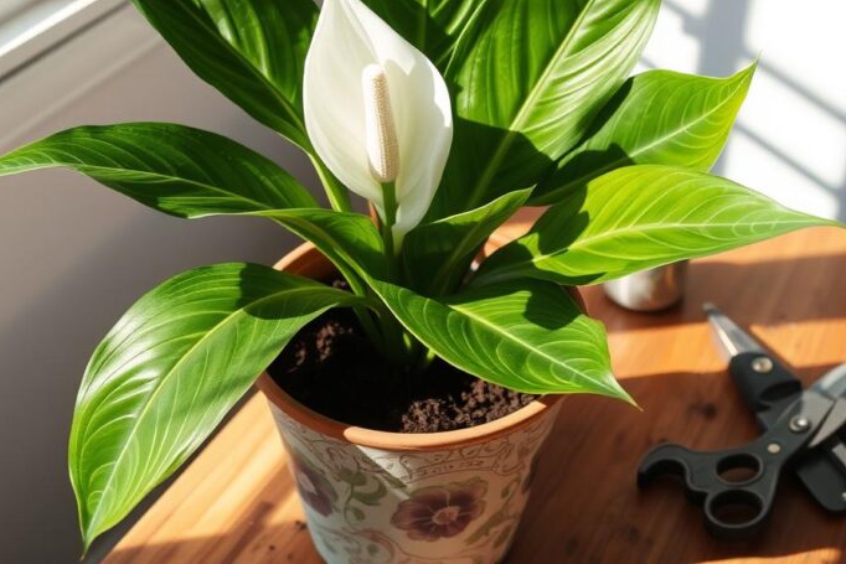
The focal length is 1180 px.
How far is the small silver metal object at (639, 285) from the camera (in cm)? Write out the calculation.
Edge pixels: (603, 292), (687, 271)
Actual span ~ 6.9 cm
Span in the image = sqrt((687 - 603)**2 + (292 - 271)**2) = 87 px
Depth = focal length * actual span / span in the image = 1180 * 6.9 / 87 = 93.6 cm
